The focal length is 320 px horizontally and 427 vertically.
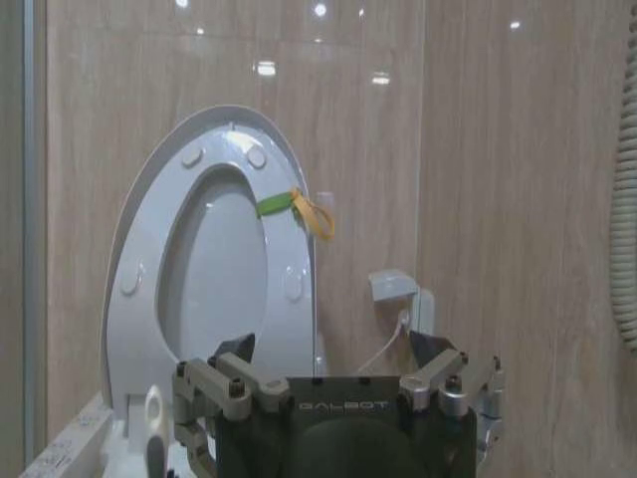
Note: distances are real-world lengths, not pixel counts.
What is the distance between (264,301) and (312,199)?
0.37 metres

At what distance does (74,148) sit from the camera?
0.94m

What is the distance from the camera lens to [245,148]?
654mm

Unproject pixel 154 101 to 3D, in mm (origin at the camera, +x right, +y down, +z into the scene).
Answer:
(-489, -317, 932)

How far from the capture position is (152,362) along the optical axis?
0.58 m

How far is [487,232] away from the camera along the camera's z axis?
58.4cm

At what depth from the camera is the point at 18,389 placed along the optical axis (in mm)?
907

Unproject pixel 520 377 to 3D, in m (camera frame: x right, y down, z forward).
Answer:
(0.296, 0.148, 0.477)

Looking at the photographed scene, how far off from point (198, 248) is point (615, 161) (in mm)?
654

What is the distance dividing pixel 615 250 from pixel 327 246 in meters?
0.70

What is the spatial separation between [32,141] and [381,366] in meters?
1.13

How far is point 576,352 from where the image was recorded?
37.8 cm

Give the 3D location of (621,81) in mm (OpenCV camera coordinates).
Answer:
(311, -128, 331)

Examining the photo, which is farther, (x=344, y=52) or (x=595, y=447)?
(x=344, y=52)

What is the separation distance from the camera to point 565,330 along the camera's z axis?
0.39 m

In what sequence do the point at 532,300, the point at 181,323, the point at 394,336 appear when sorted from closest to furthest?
the point at 532,300, the point at 181,323, the point at 394,336

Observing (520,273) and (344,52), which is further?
(344,52)

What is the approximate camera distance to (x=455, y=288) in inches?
27.83

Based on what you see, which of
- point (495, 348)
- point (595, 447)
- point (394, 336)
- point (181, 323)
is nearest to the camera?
point (595, 447)

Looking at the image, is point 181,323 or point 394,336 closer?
point 181,323

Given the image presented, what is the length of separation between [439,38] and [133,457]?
100.0cm

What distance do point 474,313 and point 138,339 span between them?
0.63 metres

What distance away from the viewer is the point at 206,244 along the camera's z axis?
0.66m
